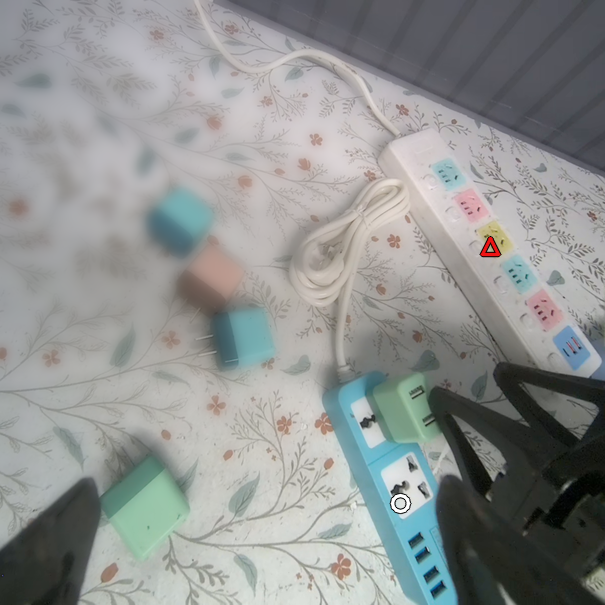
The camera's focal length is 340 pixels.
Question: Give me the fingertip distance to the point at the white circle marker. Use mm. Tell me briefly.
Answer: roughly 209 mm

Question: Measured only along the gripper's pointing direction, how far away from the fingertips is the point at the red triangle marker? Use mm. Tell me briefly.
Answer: Approximately 285 mm.

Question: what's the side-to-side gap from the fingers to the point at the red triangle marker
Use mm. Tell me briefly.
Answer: Something like 242 mm right.

